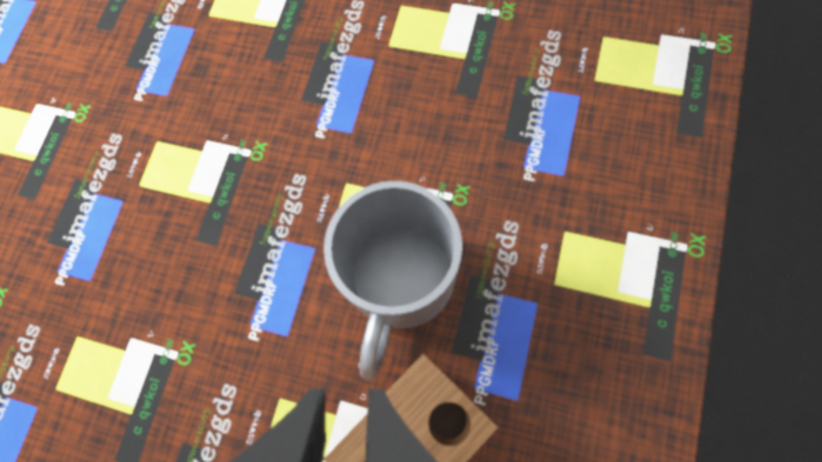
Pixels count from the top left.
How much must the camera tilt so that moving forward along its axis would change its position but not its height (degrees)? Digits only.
72

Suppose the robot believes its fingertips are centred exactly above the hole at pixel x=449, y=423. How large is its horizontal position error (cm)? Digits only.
3.6

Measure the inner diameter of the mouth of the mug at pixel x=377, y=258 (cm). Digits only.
7.5

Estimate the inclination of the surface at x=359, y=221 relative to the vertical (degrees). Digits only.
0

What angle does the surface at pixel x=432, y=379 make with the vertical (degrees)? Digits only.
90

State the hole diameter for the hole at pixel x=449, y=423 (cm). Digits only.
2.5

